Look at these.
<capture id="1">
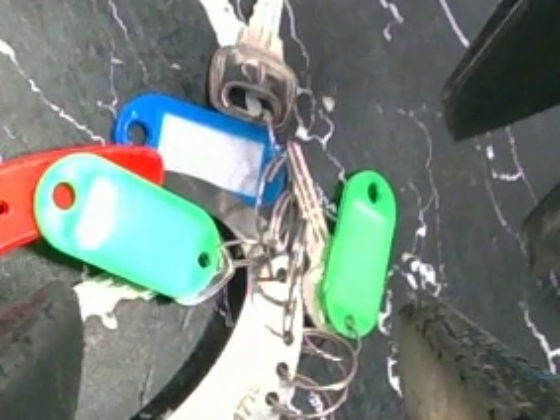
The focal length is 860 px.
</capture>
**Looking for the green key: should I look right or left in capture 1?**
left

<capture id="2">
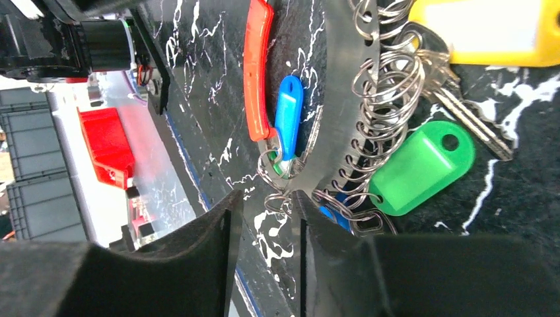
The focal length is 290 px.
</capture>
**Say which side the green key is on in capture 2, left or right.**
right

